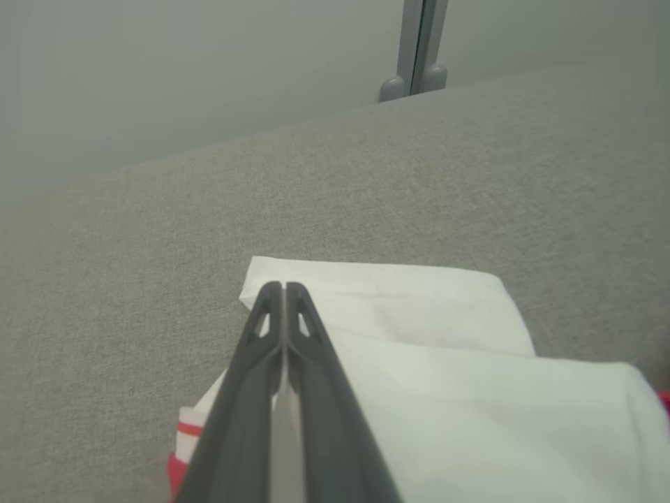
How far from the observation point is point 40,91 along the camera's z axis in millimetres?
423

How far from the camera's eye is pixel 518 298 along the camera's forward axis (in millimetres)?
167

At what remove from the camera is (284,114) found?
0.563 metres

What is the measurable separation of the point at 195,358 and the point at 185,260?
6.3cm

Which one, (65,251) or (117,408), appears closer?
(117,408)

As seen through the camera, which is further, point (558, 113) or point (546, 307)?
point (558, 113)

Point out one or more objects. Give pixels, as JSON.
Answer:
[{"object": "white sleeve", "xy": [436, 355]}]

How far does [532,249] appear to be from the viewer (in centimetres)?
18.4

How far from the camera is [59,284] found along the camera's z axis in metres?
0.189

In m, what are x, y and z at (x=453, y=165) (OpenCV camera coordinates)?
(0.074, -0.055, 0.231)

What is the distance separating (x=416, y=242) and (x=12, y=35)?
1.781 feet

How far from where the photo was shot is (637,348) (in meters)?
0.151

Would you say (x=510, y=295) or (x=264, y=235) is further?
(x=264, y=235)

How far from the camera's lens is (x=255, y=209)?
0.714 ft

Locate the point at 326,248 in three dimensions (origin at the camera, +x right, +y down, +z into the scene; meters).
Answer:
(-0.005, -0.002, 0.192)

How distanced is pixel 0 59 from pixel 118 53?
0.149m

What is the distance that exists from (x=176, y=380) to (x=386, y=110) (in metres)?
0.252

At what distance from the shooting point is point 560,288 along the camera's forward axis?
0.170 metres
